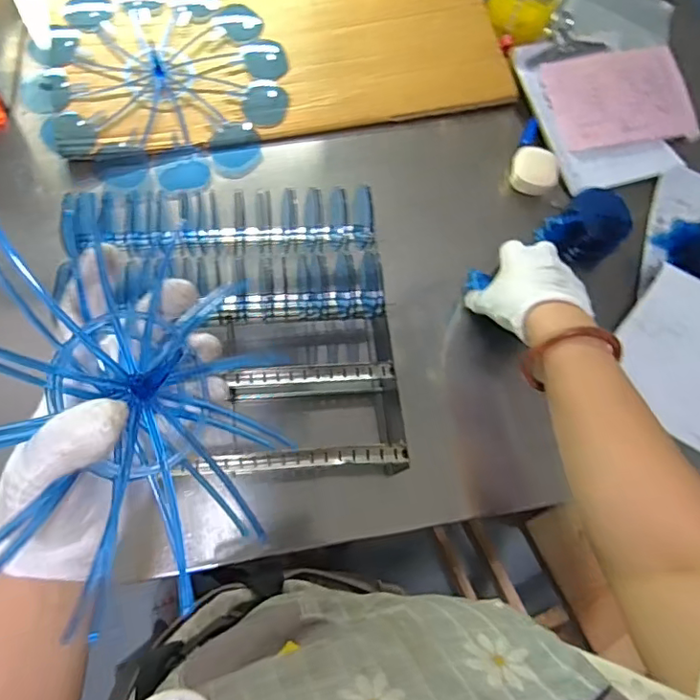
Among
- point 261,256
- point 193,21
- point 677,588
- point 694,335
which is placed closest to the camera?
point 677,588

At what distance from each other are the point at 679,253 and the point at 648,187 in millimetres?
101

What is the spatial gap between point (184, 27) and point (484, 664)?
754 mm

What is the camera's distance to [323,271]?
52.1 cm

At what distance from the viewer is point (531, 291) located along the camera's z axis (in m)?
0.508

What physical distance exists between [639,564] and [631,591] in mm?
18

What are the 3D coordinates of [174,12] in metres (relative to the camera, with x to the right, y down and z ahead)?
(-0.233, -0.450, 0.671)

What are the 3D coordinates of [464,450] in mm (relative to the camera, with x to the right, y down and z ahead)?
(128, 112, 668)

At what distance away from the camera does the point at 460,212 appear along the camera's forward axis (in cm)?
68.2

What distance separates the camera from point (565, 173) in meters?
0.685

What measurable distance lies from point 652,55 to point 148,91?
0.641 m

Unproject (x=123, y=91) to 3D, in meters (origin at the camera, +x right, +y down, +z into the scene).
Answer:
(-0.282, -0.322, 0.628)

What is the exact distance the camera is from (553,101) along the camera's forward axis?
0.710 meters

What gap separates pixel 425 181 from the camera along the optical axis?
0.684 m

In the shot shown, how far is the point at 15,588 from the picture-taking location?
27.5 centimetres

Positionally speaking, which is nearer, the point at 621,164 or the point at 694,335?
the point at 694,335

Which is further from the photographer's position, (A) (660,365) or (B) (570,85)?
(B) (570,85)

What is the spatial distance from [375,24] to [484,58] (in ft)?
0.492

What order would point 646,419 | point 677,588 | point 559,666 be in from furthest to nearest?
1. point 646,419
2. point 677,588
3. point 559,666

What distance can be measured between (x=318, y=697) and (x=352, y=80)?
0.663 meters

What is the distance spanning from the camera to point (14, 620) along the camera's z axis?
0.275 meters

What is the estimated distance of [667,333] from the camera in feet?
1.992
